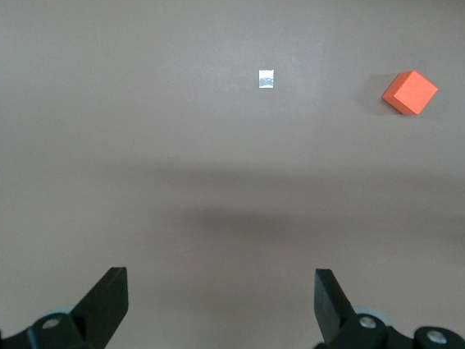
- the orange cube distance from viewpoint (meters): 0.480
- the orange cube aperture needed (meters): 0.062
